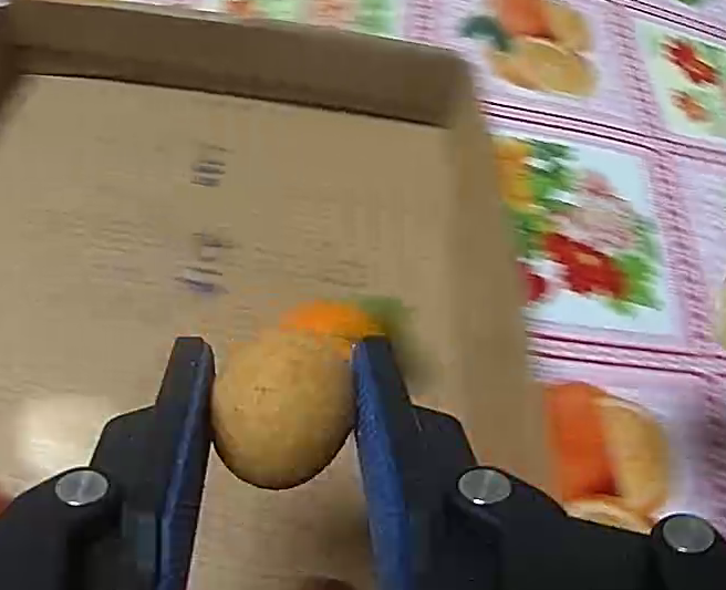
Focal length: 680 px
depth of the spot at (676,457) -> 22.7 centimetres
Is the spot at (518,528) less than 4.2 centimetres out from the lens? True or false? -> false
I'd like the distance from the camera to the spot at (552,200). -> 28.5 centimetres
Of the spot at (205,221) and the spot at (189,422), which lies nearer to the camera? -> the spot at (189,422)
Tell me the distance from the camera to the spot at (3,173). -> 23.5 centimetres
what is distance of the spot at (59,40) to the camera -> 25.5 centimetres
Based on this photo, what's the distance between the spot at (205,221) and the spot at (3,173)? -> 8.4 centimetres
